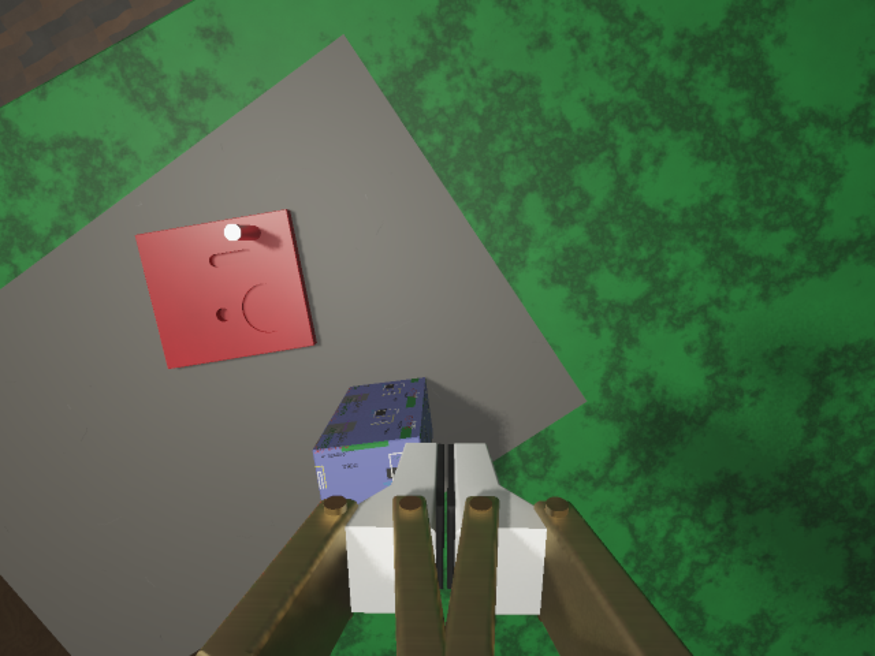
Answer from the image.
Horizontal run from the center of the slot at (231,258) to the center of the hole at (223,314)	4.7 cm
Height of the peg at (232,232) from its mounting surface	4.7 cm
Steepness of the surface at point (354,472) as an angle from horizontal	0°
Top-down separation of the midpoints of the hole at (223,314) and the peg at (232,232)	7.2 cm
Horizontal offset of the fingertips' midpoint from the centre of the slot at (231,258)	17.5 cm
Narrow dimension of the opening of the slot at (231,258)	1.0 cm
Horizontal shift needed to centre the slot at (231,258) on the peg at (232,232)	2.8 cm
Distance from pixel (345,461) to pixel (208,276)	21.3 cm
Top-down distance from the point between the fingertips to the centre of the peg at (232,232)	16.3 cm
